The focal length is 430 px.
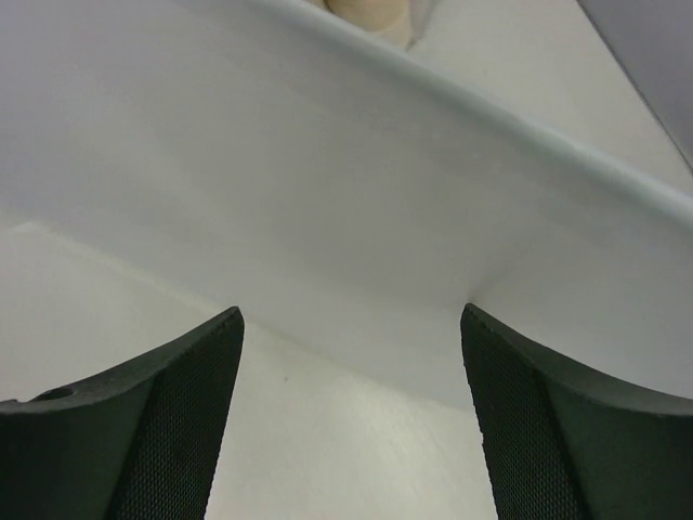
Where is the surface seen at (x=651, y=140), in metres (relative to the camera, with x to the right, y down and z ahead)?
(0.397, -0.162, 0.558)

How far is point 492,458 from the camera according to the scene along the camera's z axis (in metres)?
0.118

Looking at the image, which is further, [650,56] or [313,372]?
[650,56]

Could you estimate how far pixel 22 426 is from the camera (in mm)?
52

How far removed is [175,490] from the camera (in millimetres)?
94

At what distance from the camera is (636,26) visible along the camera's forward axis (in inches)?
22.86

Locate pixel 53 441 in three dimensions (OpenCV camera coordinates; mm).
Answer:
(-40, 24, 57)

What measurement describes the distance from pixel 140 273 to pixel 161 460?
0.300 metres

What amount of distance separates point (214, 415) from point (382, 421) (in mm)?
280

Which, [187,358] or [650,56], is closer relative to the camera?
[187,358]

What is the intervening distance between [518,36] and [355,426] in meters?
0.510

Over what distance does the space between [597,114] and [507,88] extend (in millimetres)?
133

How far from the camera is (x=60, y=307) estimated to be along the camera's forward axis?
0.331 m

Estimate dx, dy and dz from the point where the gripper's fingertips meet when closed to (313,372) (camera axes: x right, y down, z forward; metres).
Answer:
(-0.032, 0.077, 0.221)

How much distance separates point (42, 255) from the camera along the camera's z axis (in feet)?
1.105

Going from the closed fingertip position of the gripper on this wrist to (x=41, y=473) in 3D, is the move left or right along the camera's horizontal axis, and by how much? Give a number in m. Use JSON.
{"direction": "left", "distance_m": 0.041}

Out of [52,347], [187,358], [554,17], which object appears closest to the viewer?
[187,358]

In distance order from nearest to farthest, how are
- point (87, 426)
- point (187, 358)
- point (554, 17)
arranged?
1. point (87, 426)
2. point (187, 358)
3. point (554, 17)

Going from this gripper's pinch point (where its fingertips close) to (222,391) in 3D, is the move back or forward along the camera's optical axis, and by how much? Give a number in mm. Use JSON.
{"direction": "back", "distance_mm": 22}

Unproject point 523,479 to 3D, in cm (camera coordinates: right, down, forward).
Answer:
(3.8, 4.9, 9.4)

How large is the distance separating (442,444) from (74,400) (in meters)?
0.366

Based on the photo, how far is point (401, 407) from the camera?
38.3cm

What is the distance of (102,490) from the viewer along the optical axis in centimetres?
6.9

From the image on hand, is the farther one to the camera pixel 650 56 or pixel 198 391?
pixel 650 56

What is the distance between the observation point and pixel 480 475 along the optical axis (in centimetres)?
38.6

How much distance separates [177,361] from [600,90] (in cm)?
63.8

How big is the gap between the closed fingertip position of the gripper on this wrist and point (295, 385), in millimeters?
236
